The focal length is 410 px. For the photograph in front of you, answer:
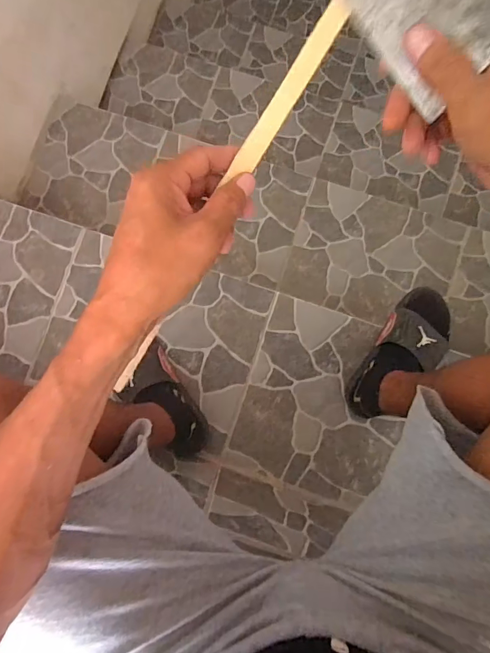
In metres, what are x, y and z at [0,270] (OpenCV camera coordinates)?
(-0.462, -0.114, 0.774)

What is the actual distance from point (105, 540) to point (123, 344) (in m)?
0.199

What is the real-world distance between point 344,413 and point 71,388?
607 millimetres

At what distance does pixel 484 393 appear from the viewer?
1.322ft

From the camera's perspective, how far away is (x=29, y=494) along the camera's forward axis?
0.252 meters

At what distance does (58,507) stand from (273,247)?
78.5cm

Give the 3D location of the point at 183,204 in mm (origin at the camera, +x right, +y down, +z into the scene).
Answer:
(-38, -78, 248)

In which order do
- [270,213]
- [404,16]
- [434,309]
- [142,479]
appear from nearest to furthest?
[404,16]
[142,479]
[434,309]
[270,213]

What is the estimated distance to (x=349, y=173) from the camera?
3.760ft

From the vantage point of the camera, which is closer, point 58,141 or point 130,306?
point 130,306

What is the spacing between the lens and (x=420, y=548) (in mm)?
392

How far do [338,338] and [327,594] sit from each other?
429 millimetres

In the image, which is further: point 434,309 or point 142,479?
point 434,309

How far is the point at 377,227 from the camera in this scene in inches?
36.92

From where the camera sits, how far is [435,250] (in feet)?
3.095

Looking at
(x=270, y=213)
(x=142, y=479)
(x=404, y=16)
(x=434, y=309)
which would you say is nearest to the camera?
(x=404, y=16)

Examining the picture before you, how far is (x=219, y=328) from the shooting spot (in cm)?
76.7

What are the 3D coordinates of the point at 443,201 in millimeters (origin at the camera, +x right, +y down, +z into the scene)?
(559, -358, 1100)

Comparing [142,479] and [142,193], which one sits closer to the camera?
[142,193]

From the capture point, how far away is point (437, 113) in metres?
0.238

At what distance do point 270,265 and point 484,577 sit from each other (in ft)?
2.387

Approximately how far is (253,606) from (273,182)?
81.6 centimetres

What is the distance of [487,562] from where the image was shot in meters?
0.350
